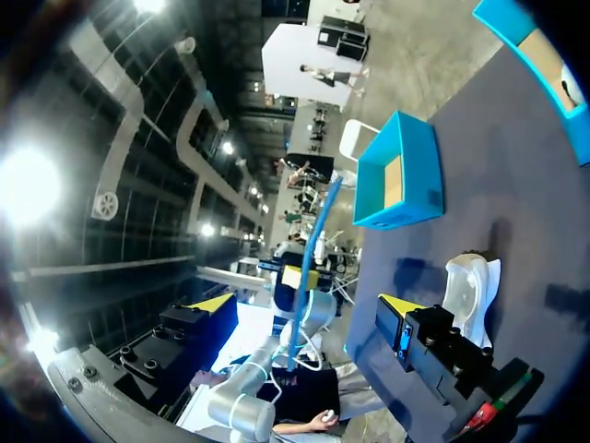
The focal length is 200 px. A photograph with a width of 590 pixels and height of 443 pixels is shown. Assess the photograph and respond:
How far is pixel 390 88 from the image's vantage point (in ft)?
7.466

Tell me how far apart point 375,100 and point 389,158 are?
3.102 metres

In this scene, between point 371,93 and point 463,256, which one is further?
point 371,93

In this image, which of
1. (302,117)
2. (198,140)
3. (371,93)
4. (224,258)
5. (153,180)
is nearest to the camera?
(371,93)

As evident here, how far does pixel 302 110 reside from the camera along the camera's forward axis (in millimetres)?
6094

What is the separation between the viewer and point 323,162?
244.9 cm

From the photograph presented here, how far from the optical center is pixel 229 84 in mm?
5107

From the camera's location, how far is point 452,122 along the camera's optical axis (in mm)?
376

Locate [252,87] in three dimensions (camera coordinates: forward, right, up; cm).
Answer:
(528.7, -194.5, 487.1)

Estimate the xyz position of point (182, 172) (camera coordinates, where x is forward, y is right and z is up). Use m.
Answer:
(4.853, -3.797, 1.668)

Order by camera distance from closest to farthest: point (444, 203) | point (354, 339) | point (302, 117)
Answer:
point (444, 203) < point (354, 339) < point (302, 117)

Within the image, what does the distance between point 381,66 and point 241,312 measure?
4.518 metres

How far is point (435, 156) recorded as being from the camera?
447 mm

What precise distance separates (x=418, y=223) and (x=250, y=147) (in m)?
8.170

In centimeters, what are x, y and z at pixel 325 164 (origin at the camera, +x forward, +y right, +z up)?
(244.8, 23.5, 81.5)

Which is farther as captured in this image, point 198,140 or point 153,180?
point 198,140

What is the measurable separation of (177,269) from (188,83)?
225.84 inches

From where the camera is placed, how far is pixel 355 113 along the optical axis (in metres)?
4.149

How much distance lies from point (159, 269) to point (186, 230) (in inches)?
66.60

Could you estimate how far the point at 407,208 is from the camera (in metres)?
0.437

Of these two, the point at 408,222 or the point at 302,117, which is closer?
the point at 408,222

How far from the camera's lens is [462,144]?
34.8 cm

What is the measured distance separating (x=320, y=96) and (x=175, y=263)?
6990 millimetres
